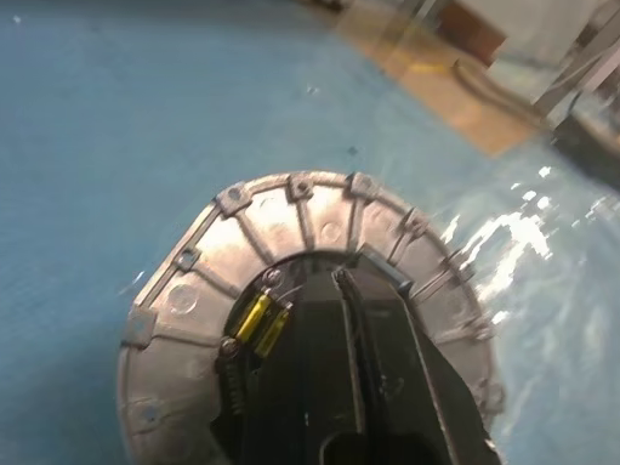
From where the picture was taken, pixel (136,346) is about 3.6 inches away.
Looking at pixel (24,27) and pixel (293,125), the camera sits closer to pixel (24,27).
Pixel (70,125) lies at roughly 7.9 inches from the camera.
